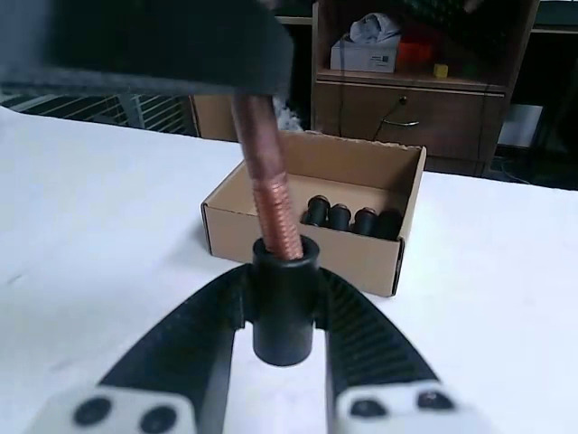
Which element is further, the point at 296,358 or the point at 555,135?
the point at 555,135

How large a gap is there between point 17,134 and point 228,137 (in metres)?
0.799

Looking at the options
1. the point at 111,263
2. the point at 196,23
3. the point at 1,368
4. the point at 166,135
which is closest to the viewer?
the point at 196,23

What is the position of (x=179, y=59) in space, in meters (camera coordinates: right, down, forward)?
(-0.018, -0.025, 0.064)

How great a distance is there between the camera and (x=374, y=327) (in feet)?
0.349

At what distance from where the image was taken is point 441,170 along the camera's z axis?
1.189m

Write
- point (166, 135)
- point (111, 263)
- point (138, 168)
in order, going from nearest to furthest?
point (111, 263) → point (138, 168) → point (166, 135)

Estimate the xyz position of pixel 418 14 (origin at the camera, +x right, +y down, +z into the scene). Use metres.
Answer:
(0.361, -0.601, 1.217)

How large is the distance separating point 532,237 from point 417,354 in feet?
1.008

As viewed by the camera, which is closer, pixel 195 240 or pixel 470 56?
pixel 195 240

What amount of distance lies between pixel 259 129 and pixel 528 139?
209.7 centimetres

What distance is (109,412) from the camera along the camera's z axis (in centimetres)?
7.4

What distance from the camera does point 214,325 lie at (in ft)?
0.345

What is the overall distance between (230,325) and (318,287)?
0.101 feet

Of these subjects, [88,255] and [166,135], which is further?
[166,135]

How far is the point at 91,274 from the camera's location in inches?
12.29

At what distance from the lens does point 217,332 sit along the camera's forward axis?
0.103m

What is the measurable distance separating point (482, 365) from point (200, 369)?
212 mm

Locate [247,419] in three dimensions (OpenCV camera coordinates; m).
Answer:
(-0.027, 0.108, 0.218)

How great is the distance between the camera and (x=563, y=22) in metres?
1.146

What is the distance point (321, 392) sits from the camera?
9.06 inches

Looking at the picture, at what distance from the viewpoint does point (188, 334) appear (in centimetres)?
10.2

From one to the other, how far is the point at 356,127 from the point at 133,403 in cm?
117.7
